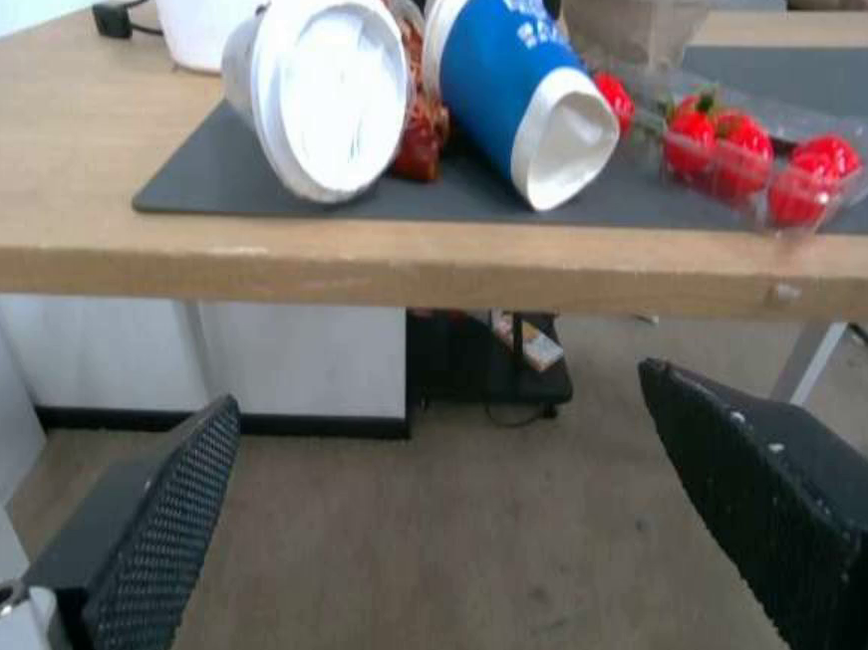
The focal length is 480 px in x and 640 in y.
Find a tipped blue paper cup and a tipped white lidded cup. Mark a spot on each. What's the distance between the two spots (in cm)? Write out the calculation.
Tipped blue paper cup: at (514, 88), depth ≈ 24.9 cm
Tipped white lidded cup: at (321, 88), depth ≈ 23.0 cm
Difference in the image plane ≈ 9.7 cm
Depth difference = 24.9 - 23.0 = 1.9 cm
Distance = √(difference in the image plane² + depth difference²) = √(9.7² + 1.9²) = 9.9 cm
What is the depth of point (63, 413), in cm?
114.7
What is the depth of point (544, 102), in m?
0.236
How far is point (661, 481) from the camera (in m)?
1.110
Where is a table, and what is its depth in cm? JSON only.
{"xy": [387, 272], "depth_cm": 23.4}
